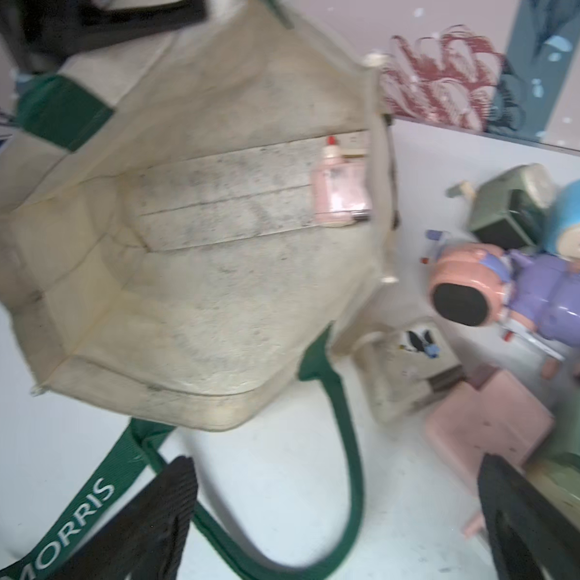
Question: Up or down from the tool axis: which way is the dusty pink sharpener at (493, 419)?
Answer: down

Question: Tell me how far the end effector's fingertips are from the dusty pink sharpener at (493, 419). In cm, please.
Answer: 20 cm

